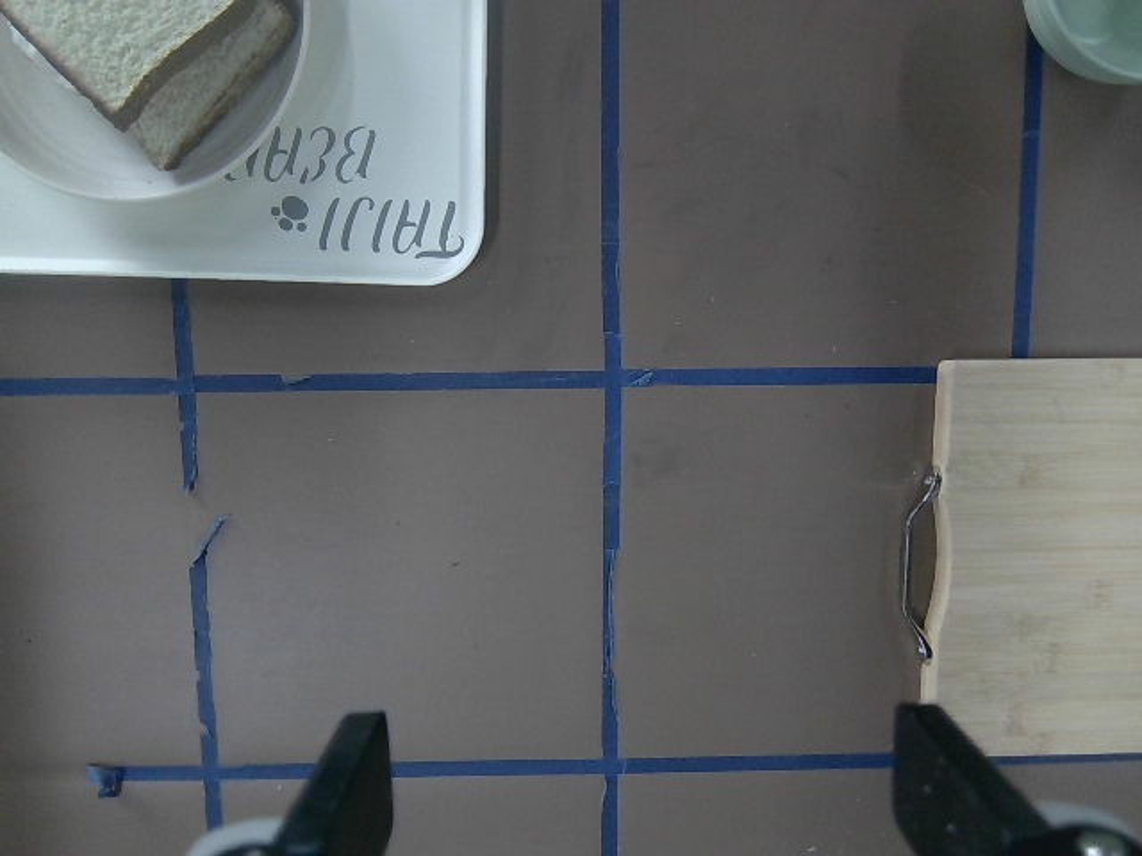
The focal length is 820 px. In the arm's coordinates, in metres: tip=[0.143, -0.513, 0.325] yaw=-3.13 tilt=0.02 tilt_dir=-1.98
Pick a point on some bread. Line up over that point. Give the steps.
Bread: pixel (200, 93)
Going straight down, the gripper lands at: (591, 488)
Gap right in the picture ≈ -0.200 m
Gap up in the picture ≈ 0.217 m
Picture right, in the arm's axes = (cos(yaw), sin(yaw)) = (cos(-3.13), sin(-3.13)) = (-1.000, -0.012)
Picture up, in the arm's axes = (-sin(yaw), cos(yaw)) = (0.012, -1.000)
Move = gap right * picture right + gap up * picture up = -0.200 * (-1.000, -0.012) + 0.217 * (0.012, -1.000) = (0.203, -0.215) m
Target = tip + move = (0.143, -0.513) + (0.203, -0.215) = (0.346, -0.728) m
Length of the move = sqrt(0.203^2 + (-0.215)^2) = 0.296 m
Lined up before the move (within 0.02 m)? 0.296 >= 0.02, so no
